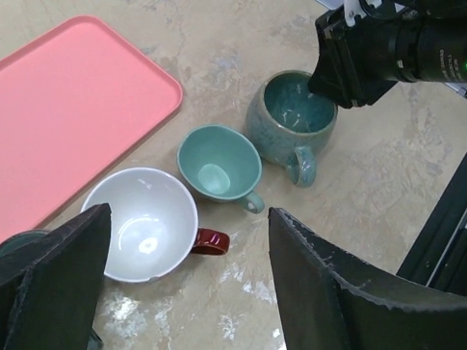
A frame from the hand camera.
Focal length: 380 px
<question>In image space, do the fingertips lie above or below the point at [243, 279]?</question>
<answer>The fingertips appear above the point at [243, 279] in the photo.</answer>
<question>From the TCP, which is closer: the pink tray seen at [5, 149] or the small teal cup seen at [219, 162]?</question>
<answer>The small teal cup.</answer>
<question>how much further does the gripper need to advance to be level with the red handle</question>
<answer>That'd be 9.4 centimeters.</answer>
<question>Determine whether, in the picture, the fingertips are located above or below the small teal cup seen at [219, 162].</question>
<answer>The fingertips appear below the small teal cup seen at [219, 162] in the picture.</answer>
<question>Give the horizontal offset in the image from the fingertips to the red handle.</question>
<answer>Around 1.0 centimeters right.</answer>
